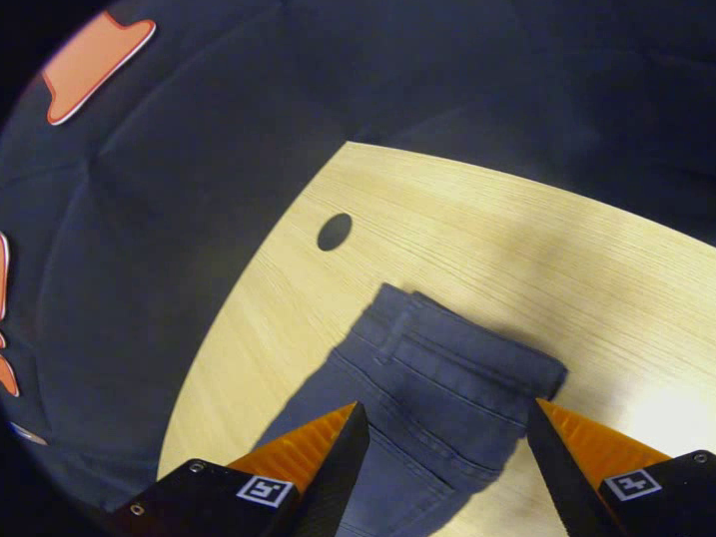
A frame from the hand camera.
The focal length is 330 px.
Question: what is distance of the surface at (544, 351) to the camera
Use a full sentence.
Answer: In this image, the depth of the surface at (544, 351) is roughly 19.8 cm.

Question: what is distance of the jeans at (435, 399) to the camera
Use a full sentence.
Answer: In this image, the depth of the jeans at (435, 399) is roughly 21.2 cm.

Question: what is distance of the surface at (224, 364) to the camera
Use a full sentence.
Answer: In this image, the depth of the surface at (224, 364) is roughly 44.8 cm.

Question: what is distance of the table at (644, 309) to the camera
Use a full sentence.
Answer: In this image, the depth of the table at (644, 309) is roughly 15.9 cm.

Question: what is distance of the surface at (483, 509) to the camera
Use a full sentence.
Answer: In this image, the depth of the surface at (483, 509) is roughly 16.6 cm.

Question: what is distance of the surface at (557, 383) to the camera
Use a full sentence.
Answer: In this image, the depth of the surface at (557, 383) is roughly 17.5 cm.

